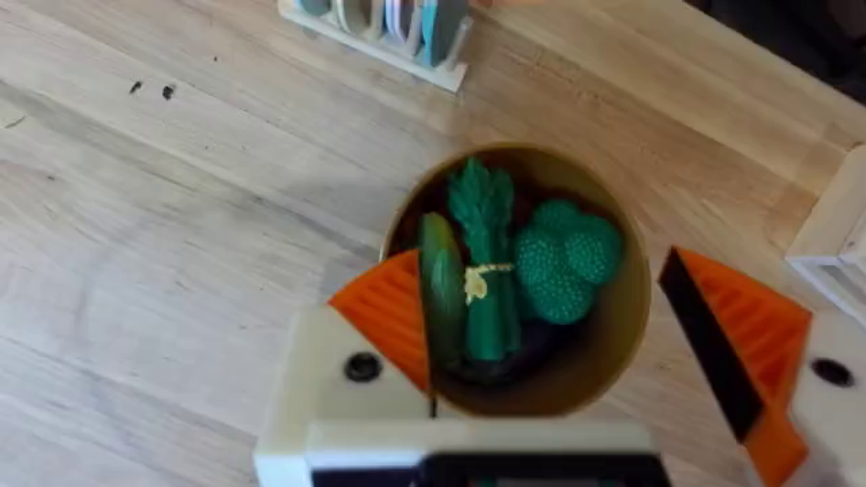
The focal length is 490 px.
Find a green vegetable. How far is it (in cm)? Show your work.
Position in the image: (443, 296)
Opposite edges: (439, 213), (447, 366)
Size in the image = sqrt((447 - 439)^2 + (366 - 213)^2) = 153 px
Actual size ≈ 8.1 cm
Distance = focal length * actual size / size in the image = 490 * 8.1 / 153 = 25.9 cm
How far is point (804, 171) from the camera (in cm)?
38.3
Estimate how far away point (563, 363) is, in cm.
28.1
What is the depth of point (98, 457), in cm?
29.3
